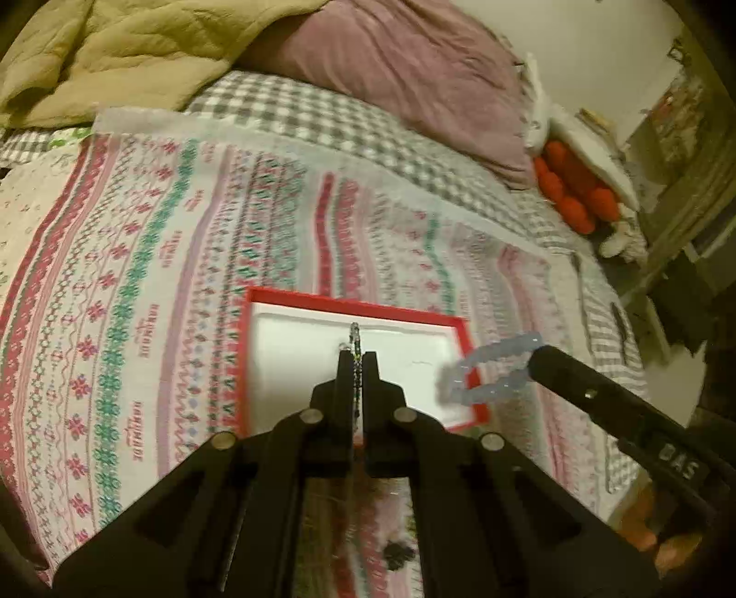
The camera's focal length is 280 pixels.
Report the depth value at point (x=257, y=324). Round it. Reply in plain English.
Measured from the camera, point (x=257, y=324) is 16 centimeters away.
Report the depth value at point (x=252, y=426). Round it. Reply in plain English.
Measured from the camera, point (x=252, y=426) is 13 centimeters away.
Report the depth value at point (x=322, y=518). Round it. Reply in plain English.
Measured from the camera, point (x=322, y=518) is 15 centimeters away.
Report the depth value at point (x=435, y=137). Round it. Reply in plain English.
Measured from the camera, point (x=435, y=137) is 53 centimeters away.
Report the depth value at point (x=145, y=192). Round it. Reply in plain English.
Measured from the camera, point (x=145, y=192) is 21 centimeters away.
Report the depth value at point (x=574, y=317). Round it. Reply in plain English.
Measured from the camera, point (x=574, y=317) is 46 centimeters away.
